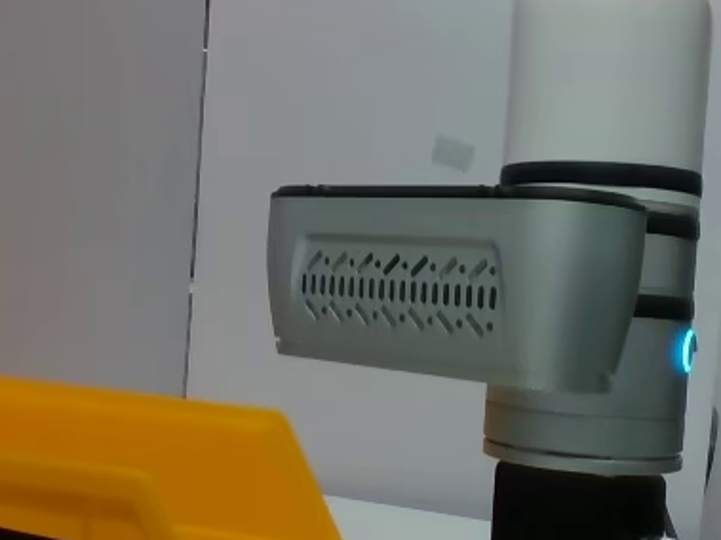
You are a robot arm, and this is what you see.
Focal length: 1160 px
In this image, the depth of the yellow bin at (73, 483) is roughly 0.427m.
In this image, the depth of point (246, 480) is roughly 0.547m.
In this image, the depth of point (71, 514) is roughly 0.431m.
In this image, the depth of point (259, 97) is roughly 0.887m.
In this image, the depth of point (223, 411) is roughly 0.553m.
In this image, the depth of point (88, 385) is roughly 0.782m.
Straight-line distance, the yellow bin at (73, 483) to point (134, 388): 0.419m.
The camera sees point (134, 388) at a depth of 0.842m.
